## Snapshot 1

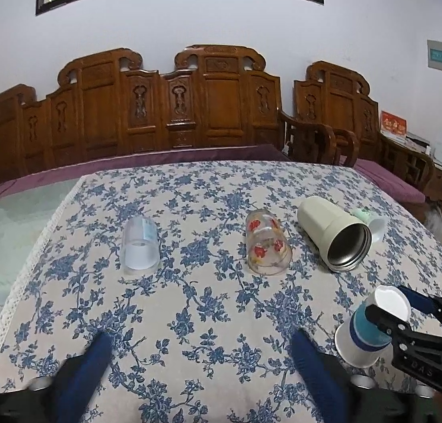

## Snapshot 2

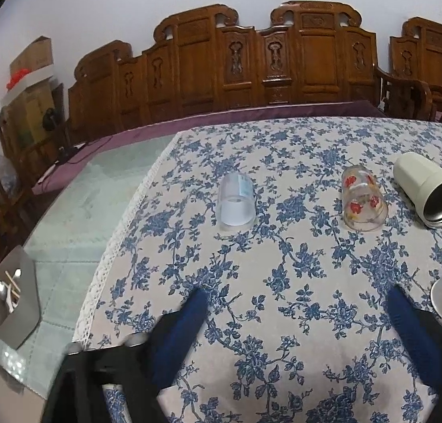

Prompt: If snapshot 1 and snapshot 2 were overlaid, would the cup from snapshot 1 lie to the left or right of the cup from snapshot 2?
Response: left

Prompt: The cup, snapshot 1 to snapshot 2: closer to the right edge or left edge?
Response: right edge

